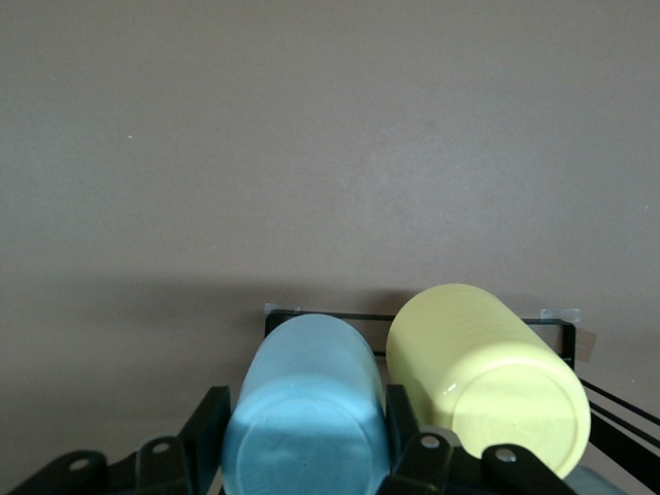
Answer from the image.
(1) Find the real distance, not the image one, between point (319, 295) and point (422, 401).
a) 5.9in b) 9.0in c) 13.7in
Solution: a) 5.9in
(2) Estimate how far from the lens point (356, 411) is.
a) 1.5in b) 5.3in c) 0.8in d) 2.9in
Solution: b) 5.3in
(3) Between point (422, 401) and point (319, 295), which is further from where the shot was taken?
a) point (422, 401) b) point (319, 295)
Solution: b) point (319, 295)
